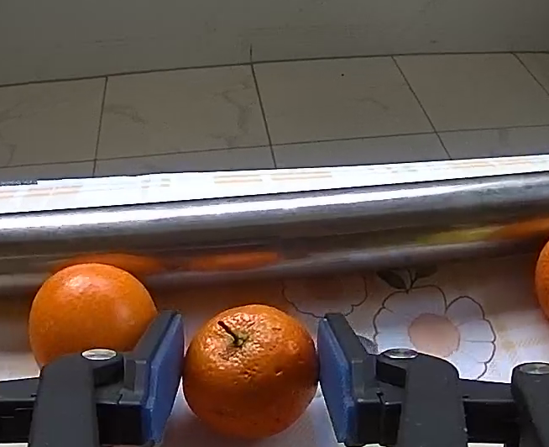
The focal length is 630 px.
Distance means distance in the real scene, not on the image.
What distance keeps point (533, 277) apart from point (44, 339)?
158 millimetres

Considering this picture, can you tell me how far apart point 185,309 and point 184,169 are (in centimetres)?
86.2

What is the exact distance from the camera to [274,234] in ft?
0.633

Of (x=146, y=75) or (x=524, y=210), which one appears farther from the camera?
(x=146, y=75)

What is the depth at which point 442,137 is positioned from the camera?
110.2 cm

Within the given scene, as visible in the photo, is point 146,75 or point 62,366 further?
point 146,75

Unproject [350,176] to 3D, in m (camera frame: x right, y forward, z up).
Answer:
(0.031, 0.258, 0.019)

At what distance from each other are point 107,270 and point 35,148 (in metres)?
0.992

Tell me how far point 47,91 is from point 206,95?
330mm

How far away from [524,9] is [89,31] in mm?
926

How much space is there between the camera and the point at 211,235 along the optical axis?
19.1cm

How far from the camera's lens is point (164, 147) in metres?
1.075

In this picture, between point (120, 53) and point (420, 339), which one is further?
point (120, 53)

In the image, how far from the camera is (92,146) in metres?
1.071

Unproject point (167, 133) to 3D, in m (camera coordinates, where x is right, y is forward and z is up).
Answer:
(-0.190, 1.101, 0.160)

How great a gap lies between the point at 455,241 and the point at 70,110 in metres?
1.070

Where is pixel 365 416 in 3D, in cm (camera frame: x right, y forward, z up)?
(1.6, 10.4, -3.3)

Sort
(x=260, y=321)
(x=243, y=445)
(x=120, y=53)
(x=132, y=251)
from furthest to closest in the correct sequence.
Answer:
(x=120, y=53)
(x=132, y=251)
(x=243, y=445)
(x=260, y=321)

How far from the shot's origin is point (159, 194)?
23.1 cm

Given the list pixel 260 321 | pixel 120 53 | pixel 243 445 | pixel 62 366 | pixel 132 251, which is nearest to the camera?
pixel 62 366

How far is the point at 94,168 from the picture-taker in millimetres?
1033

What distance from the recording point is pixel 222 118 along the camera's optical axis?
1.135 m

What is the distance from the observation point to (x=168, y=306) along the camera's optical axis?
0.631ft
